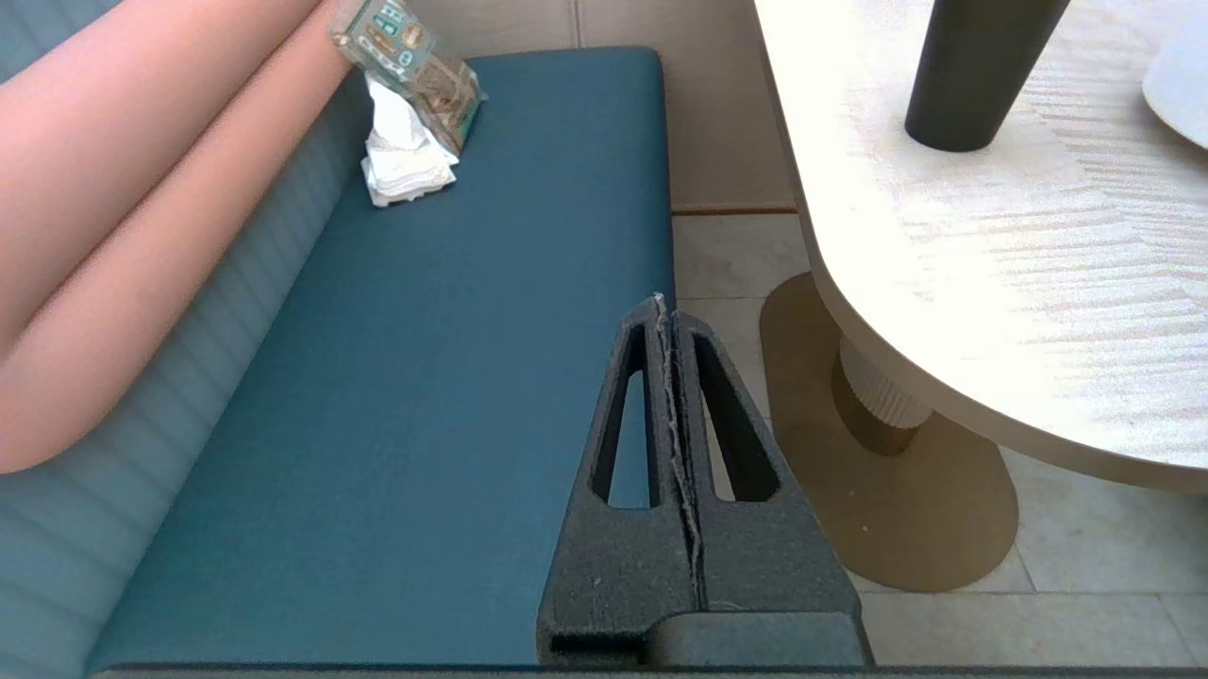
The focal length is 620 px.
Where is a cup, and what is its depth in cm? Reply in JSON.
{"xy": [972, 75], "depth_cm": 39.5}
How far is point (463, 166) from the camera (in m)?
0.959
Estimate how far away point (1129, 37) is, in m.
0.538
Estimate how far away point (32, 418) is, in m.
0.437
